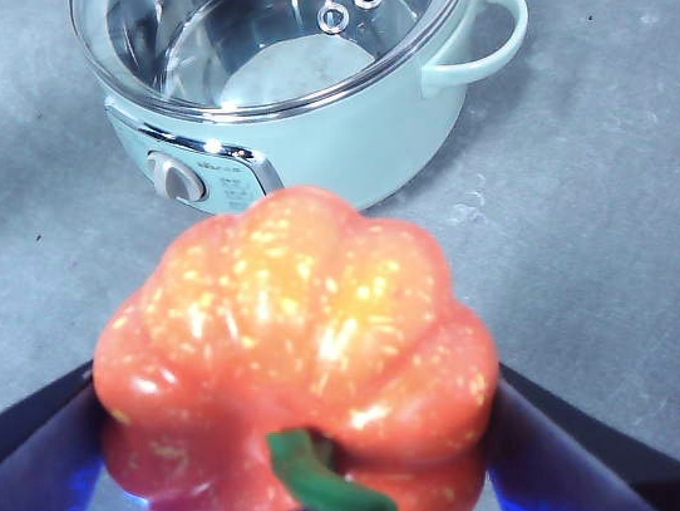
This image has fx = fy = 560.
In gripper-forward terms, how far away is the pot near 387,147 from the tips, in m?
0.22 m
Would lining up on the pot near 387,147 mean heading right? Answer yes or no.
yes
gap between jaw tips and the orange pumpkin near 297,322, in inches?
2 in
